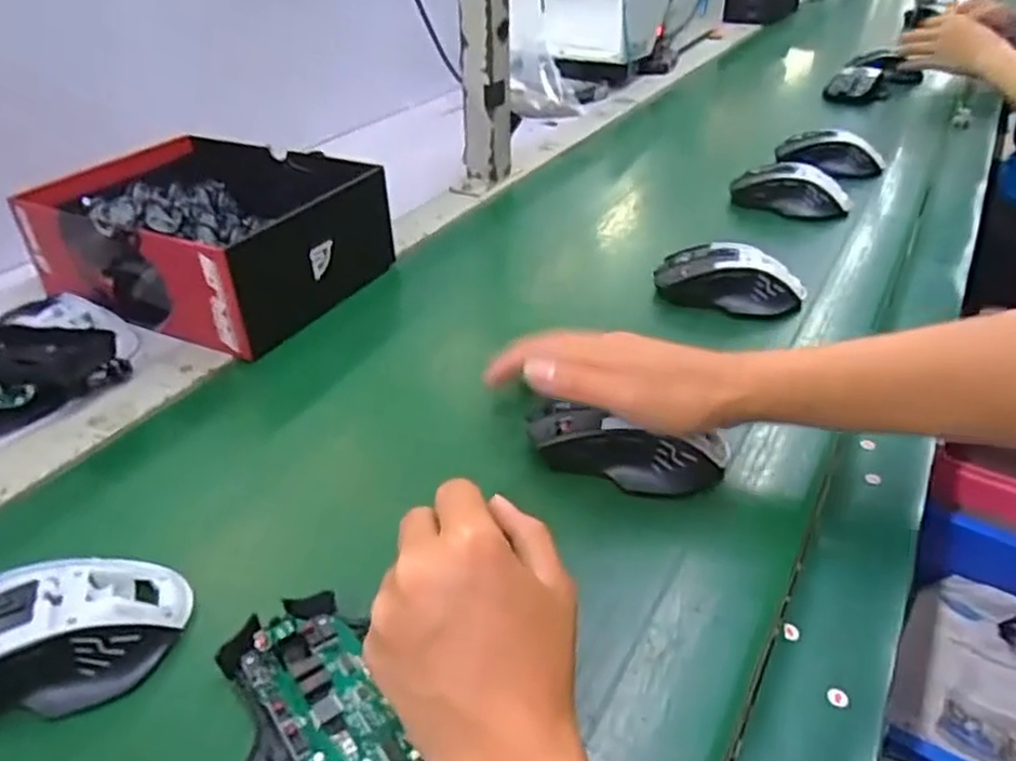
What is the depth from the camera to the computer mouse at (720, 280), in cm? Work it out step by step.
Opposite edges: (657, 267), (807, 296)
Physical size across the line of sight ≈ 12.2 cm
Size in pixels = √((807 − 657)² + (296 − 267)²) = 153 px
Focal length ≈ 750 px
Depth = focal length × physical size / size in pixels = 750 × 12.2 / 153 = 59.8 cm
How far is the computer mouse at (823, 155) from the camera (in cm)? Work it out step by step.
Opposite edges: (781, 143), (883, 171)
Physical size across the line of sight ≈ 12.0 cm
Size in pixels = √((883 − 781)² + (171 − 143)²) = 106 px
Depth = focal length × physical size / size in pixels = 750 × 12.0 / 106 = 84.9 cm
